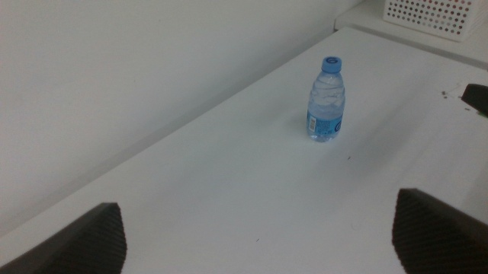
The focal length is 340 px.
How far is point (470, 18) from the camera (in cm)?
80.6
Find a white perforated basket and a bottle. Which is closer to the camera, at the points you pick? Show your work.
White perforated basket: at (431, 15), depth ≈ 86.3 cm
Bottle: at (326, 99), depth ≈ 59.9 cm
Compare the depths: 59.9 < 86.3
Closer: bottle
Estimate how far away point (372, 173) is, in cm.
58.6
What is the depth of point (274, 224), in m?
0.528
